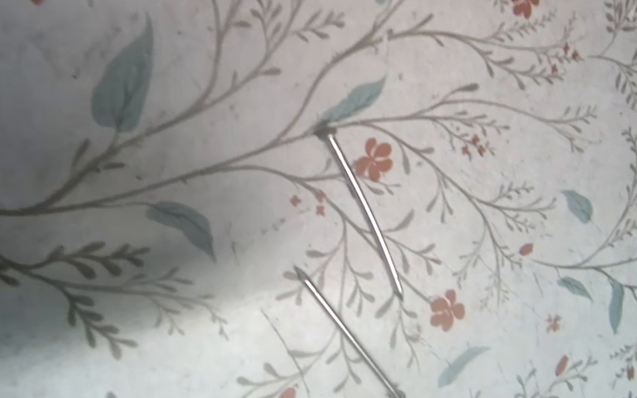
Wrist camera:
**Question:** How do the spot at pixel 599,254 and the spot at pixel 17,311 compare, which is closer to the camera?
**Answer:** the spot at pixel 17,311

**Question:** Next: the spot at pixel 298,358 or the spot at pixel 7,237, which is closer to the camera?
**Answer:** the spot at pixel 7,237

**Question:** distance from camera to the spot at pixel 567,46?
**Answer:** 19.0 centimetres

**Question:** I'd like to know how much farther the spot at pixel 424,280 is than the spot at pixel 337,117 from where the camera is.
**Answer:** 2.9 centimetres

